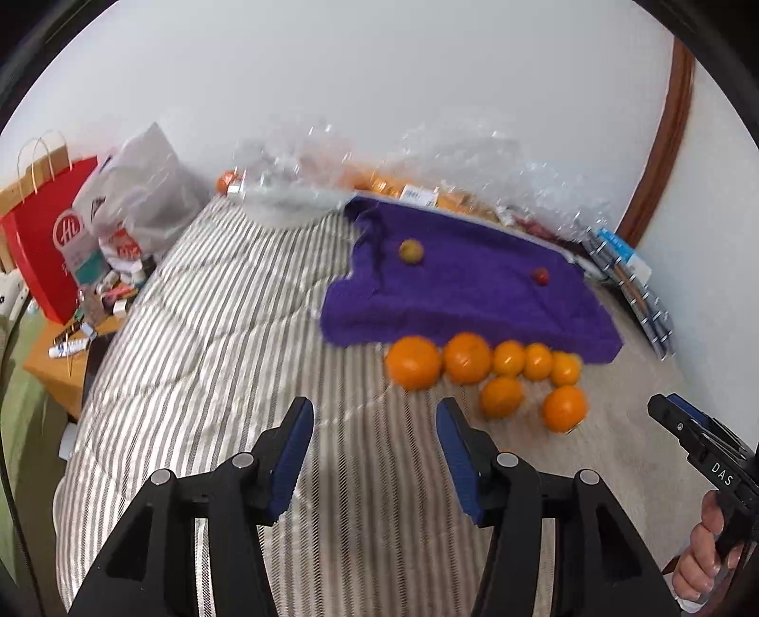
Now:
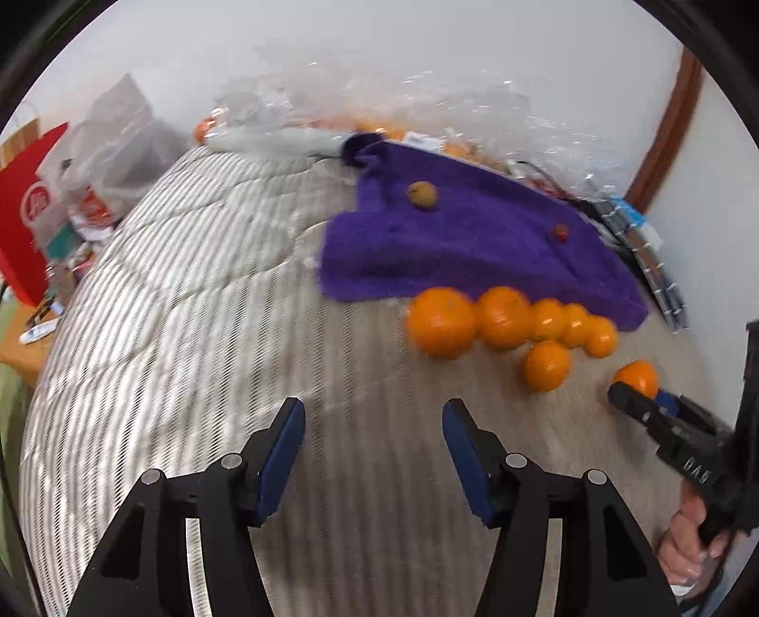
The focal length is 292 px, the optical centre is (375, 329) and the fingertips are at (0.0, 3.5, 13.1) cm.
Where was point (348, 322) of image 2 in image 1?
[343, 361]
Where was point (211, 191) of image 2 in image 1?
[236, 245]
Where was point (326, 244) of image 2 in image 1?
[325, 304]
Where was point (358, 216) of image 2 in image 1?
[348, 285]
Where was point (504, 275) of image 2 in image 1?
[478, 322]
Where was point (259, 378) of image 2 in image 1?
[276, 400]
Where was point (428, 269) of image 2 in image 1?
[409, 320]
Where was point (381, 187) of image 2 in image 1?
[373, 251]
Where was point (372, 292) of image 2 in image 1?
[363, 337]
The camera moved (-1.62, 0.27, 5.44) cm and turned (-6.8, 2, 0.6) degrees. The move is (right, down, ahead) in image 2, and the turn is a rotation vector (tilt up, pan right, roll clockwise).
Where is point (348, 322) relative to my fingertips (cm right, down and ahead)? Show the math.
Same point in image 1: (343, 361)
Lens distortion: small
Corrected for the turn = (343, 361) rotated by (6.8, -2, -0.6) degrees = (333, 327)
Disparity in x = 333 − 348 = -15 px
Pixels from centre = 333 − 375 = -42 px
Depth = (focal length × move right − pixels from centre × move ahead) / disparity = (292 × (-1.62) − (-42) × 5.44) / (-15) = (-473.04 − (-228.48)) / (-15) = -244.56 / (-15) = 16.3 cm
Right of the camera = (x − centre x) × depth / focal length = (348 − 375) × 16.3 / 292 = -1.5 cm
Down from the camera = (y − centre y) × depth / focal length = (322 − 329) × 16.3 / 292 = -0.4 cm
Offset = (right, down, depth) − fingertips = (-1.5, -0.4, 16.3) − (0.0, 3.5, 13.1) = (-1.5, -3.9, 3.2) cm
Between the fingers? no
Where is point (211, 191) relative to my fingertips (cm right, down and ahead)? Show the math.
Same point in image 1: (236, 245)
Lens distortion: too large to triangulate
Depth by eye ≈ 22.1 cm
Right of the camera ≈ -15.3 cm
Down from the camera ≈ -12.9 cm
Offset = (right, down, depth) − fingertips = (-15.3, -12.9, 22.1) − (0.0, 3.5, 13.1) = (-15.3, -16.4, 9.0) cm
Between the fingers? no
